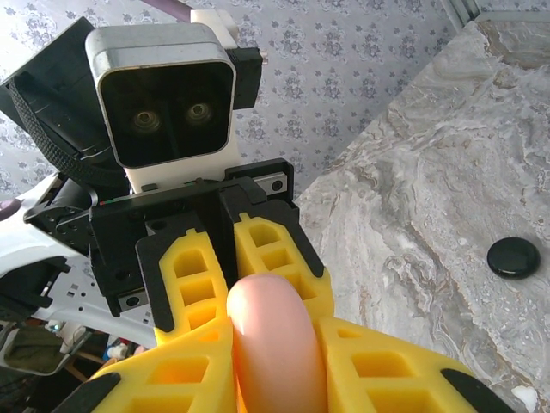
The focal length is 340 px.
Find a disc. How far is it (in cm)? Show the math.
Position in the image: (513, 256)
Opposite edges: (513, 237), (513, 279)
Span in the image = 279 - 237 = 42 px
Physical span: about 4.7 cm
Distance = focal length * physical span / span in the image = 340 * 4.7 / 42 = 38.0 cm
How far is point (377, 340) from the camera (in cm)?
7.5
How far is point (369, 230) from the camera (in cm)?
55.2
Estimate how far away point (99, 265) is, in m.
0.142
